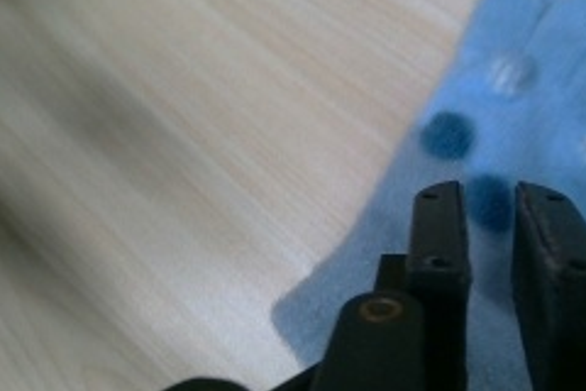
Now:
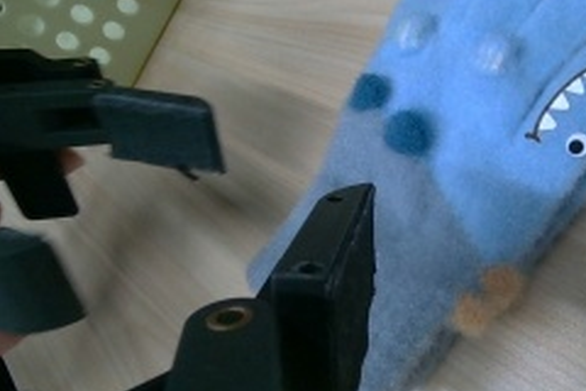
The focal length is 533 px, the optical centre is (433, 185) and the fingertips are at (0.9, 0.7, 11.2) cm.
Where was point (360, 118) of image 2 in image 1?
[437, 166]
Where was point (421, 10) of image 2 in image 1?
[515, 46]
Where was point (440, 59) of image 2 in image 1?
[537, 122]
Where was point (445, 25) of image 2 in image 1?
[546, 80]
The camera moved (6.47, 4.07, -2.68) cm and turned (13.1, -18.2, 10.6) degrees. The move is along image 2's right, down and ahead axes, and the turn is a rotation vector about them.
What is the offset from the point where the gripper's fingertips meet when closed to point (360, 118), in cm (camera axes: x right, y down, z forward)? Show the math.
Same point in image 1: (437, 166)
Lens distortion: small
With the camera's turn undone = (437, 166) rotated by (-13.1, 18.2, -10.6) degrees = (622, 275)
Parallax in x = 622 − 360 = 262 px
Pixels from centre = 622 − 433 = 189 px
Depth = (focal length × move right − pixels from centre × move ahead) ÷ parallax = (533 × 6.47 − 189 × (-2.68)) ÷ 262 = (3448.51 − (-506.52)) ÷ 262 = 3955.03 ÷ 262 = 15.1 cm
Right of the camera = (x − centre x) × depth ÷ focal length = (360 − 433) × 15.1 ÷ 533 = -2.1 cm
Down from the camera = (y − centre y) × depth ÷ focal length = (118 − 185) × 15.1 ÷ 533 = -1.9 cm
From the fingertips = (right, down, depth) − fingertips = (-2.1, -1.9, 15.1) − (0.9, 0.7, 11.2) = (-3.0, -2.6, 3.9) cm
Between the fingers? no
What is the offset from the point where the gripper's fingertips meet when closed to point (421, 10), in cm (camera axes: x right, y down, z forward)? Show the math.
Same point in image 1: (515, 46)
Lens distortion: small
With the camera's turn undone = (515, 46) rotated by (-13.1, 18.2, -10.6) degrees = (678, 134)
Parallax in x = 678 − 421 = 257 px
Pixels from centre = 678 − 433 = 245 px
Depth = (focal length × move right − pixels from centre × move ahead) ÷ parallax = (533 × 6.47 − 245 × (-2.68)) ÷ 257 = (3448.51 − (-656.6)) ÷ 257 = 4105.11 ÷ 257 = 16.0 cm
Right of the camera = (x − centre x) × depth ÷ focal length = (421 − 433) × 16.0 ÷ 533 = -0.4 cm
Down from the camera = (y − centre y) × depth ÷ focal length = (10 − 185) × 16.0 ÷ 533 = -5.3 cm
From the fingertips = (right, down, depth) − fingertips = (-0.4, -5.3, 16.0) − (0.9, 0.7, 11.2) = (-1.3, -6.0, 4.8) cm
Between the fingers? no
